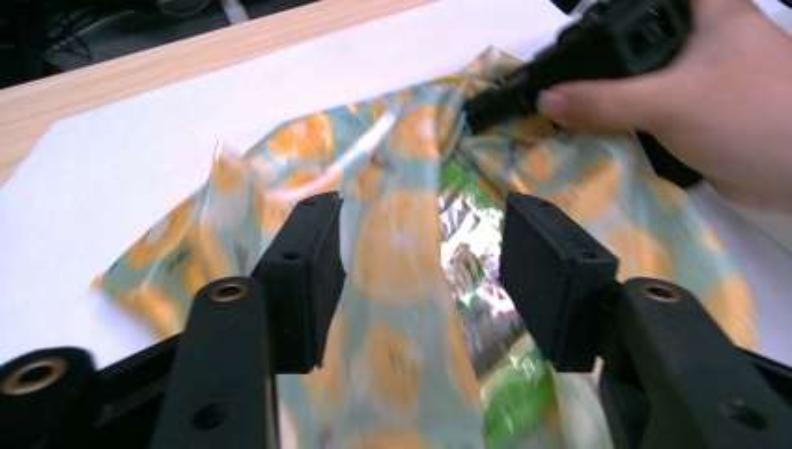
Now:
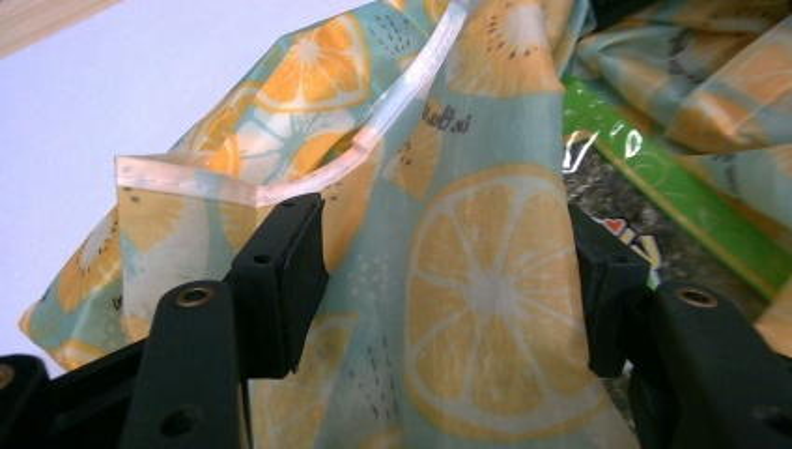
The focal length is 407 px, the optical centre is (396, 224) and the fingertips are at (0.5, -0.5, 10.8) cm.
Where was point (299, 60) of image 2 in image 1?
[295, 132]
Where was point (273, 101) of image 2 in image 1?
[278, 148]
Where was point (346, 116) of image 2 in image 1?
[318, 166]
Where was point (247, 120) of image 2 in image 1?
[261, 154]
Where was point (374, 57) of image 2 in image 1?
[337, 137]
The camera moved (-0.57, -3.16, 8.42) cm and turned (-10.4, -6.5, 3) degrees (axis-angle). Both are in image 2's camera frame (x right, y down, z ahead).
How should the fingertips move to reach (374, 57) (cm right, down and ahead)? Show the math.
Same point in image 1: (337, 137)
Lens distortion: small
Corrected for the turn = (337, 137) rotated by (10.4, 6.5, -3) degrees = (375, 59)
Shift in y = 59 - 57 = 2 px, too small to triangulate
Depth ≈ 14.0 cm
Right of the camera = (x - centre x) × depth / focal length = (374 - 396) × 14.0 / 407 = -0.8 cm
Down from the camera = (y - centre y) × depth / focal length = (57 - 224) × 14.0 / 407 = -5.7 cm
From the fingertips = (right, down, depth) - fingertips = (-0.8, -5.7, 14.0) - (0.5, -0.5, 10.8) = (-1.3, -5.2, 3.2) cm
Would the fingertips close on that exact spot? no
